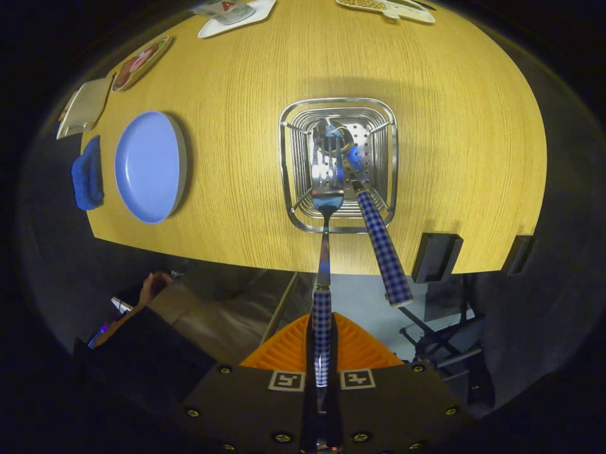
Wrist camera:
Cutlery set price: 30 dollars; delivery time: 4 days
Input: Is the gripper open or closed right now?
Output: The gripper looks closed around the handle of a fork.
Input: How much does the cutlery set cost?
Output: The cutlery set costs 30 dollars.
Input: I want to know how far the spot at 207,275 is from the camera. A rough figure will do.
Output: about 45 centimeters
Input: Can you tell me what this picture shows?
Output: A gripper holds a fork with a checkered handle over a wire basket on a wooden table, with a blue bowl and other items around it.
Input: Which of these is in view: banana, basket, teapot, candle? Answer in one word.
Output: Basket
